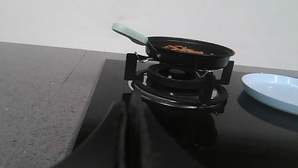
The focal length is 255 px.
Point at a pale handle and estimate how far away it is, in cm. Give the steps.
Location: (129, 33)
Edge pixels: (112, 25), (146, 42)
Size in pixels = sqrt((146 - 112)^2 + (42 - 25)^2) = 38 px
Actual size: about 6.1 cm
Depth = focal length * actual size / size in pixels = 255 * 6.1 / 38 = 40.9 cm
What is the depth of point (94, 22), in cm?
71.9
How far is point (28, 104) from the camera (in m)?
0.38
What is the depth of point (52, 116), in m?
0.35
